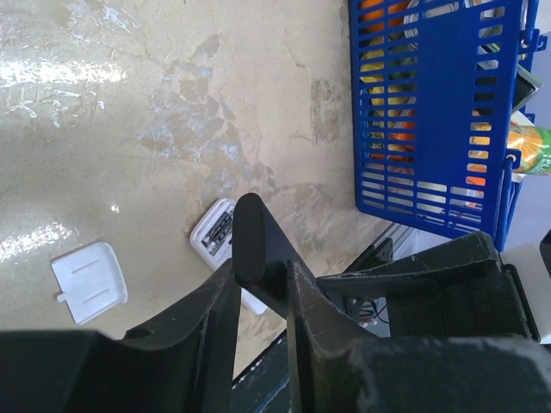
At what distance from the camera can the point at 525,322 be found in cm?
19.8

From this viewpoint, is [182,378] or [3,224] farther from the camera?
[3,224]

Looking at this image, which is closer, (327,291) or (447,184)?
(327,291)

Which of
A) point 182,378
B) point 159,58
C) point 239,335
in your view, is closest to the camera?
point 182,378

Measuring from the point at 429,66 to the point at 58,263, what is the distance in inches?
16.59

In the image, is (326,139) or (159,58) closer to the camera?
(159,58)

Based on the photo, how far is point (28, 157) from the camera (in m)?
0.189

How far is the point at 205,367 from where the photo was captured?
0.253ft

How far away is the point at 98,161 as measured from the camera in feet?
0.718

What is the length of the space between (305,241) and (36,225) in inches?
11.79

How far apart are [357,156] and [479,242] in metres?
0.309

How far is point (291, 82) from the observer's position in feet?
1.212

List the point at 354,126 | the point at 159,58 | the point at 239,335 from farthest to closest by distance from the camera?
1. the point at 354,126
2. the point at 239,335
3. the point at 159,58

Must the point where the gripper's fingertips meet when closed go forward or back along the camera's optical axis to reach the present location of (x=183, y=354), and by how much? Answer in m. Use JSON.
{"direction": "back", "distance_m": 0.089}

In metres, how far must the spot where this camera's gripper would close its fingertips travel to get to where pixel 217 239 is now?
0.153

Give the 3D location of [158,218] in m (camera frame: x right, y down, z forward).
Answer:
(-0.095, 0.008, 0.261)

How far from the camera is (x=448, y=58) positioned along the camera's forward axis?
14.93 inches

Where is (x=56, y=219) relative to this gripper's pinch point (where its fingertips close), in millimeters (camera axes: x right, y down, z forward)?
(-130, -18, 56)

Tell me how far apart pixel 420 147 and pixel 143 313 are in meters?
0.375

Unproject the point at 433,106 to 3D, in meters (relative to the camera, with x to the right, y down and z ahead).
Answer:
(0.186, -0.126, 0.408)

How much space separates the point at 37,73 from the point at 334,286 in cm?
22.6

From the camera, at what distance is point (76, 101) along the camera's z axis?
0.204 metres

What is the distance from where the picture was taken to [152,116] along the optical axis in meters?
0.245

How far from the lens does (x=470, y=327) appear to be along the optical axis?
0.715 ft

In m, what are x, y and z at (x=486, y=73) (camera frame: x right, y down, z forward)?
(0.221, -0.146, 0.357)

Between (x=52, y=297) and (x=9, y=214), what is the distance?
0.188ft

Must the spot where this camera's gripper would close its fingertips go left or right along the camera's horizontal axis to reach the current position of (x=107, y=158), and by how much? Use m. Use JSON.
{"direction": "left", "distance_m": 0.108}
